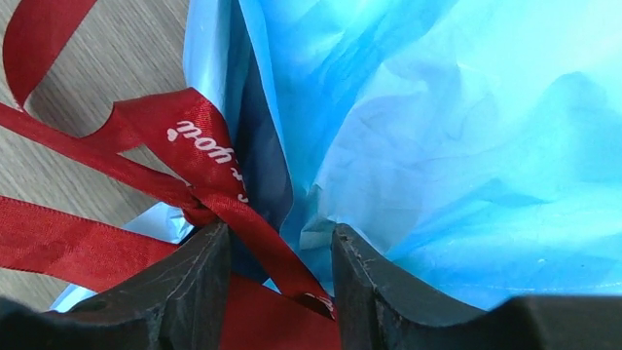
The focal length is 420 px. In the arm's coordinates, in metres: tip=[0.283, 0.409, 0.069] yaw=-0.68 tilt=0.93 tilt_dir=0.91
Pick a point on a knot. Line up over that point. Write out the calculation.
Knot: pixel (205, 205)
Going straight down, the gripper lands at: (279, 232)
Error right in the picture ~ -0.024 m
Error up in the picture ~ 0.009 m
Picture right, in the arm's axes = (cos(yaw), sin(yaw)) = (cos(-0.68), sin(-0.68)) = (0.778, -0.629)
Picture up, in the arm's axes = (-sin(yaw), cos(yaw)) = (0.629, 0.778)
Move = error right * picture right + error up * picture up = -0.024 * (0.778, -0.629) + 0.009 * (0.629, 0.778) = (-0.013, 0.022) m
New position = tip + move = (0.283, 0.409) + (-0.013, 0.022) = (0.270, 0.431) m
Length of the move = sqrt((-0.013)**2 + 0.022**2) = 0.026 m
Lined up to begin with (within 0.02 m)? 0.026 >= 0.02, so no
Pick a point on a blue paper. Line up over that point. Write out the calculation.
Blue paper: pixel (477, 125)
Going straight down, the gripper lands at: (279, 232)
Error right in the picture ~ 0.087 m
Error up in the picture ~ 0.045 m
Picture right, in the arm's axes = (cos(yaw), sin(yaw)) = (cos(-0.68), sin(-0.68)) = (0.778, -0.629)
Picture up, in the arm's axes = (-sin(yaw), cos(yaw)) = (0.629, 0.778)
Move = error right * picture right + error up * picture up = 0.087 * (0.778, -0.629) + 0.045 * (0.629, 0.778) = (0.096, -0.020) m
New position = tip + move = (0.283, 0.409) + (0.096, -0.020) = (0.379, 0.389) m
Length of the move = sqrt(0.096**2 + (-0.020)**2) = 0.098 m
Lined up to begin with (within 0.02 m)? 0.098 >= 0.02, so no
